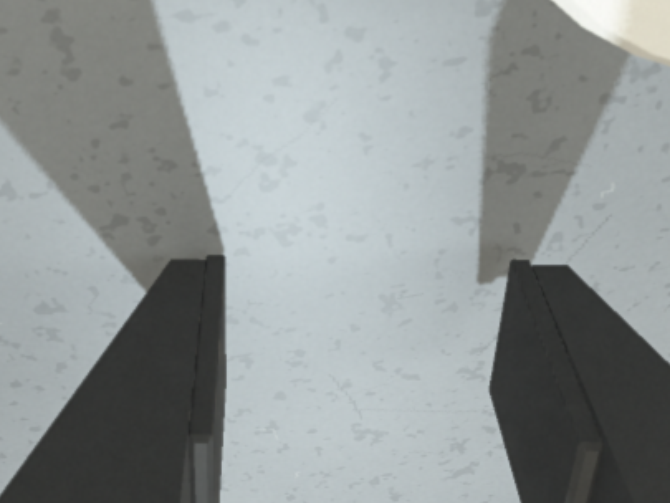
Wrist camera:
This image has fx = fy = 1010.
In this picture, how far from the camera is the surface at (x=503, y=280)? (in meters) 0.104
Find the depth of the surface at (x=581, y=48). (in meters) 0.082
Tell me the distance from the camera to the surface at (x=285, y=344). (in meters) 0.108
